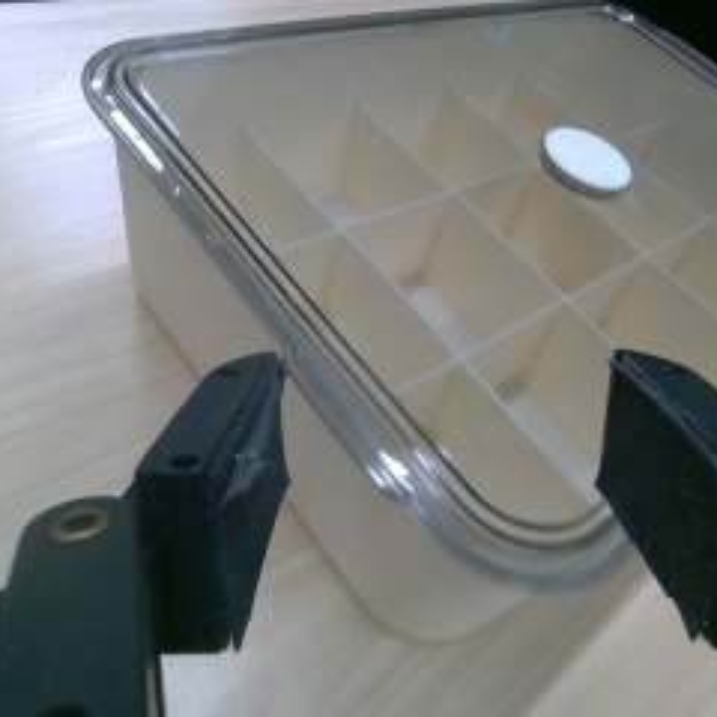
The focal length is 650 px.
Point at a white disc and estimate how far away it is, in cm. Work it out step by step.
Location: (587, 162)
Edges: (546, 139), (625, 187)
Size in pixels = sqrt((625 - 546)**2 + (187 - 139)**2) = 92 px
Actual size ~ 3.4 cm
Distance = focal length * actual size / size in pixels = 650 * 3.4 / 92 = 24.0 cm
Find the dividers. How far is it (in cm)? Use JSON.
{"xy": [452, 300], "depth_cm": 28.0}
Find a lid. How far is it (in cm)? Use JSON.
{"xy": [497, 539], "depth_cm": 13.0}
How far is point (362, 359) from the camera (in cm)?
14.8
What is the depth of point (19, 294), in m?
0.23
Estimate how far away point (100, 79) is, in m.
0.20
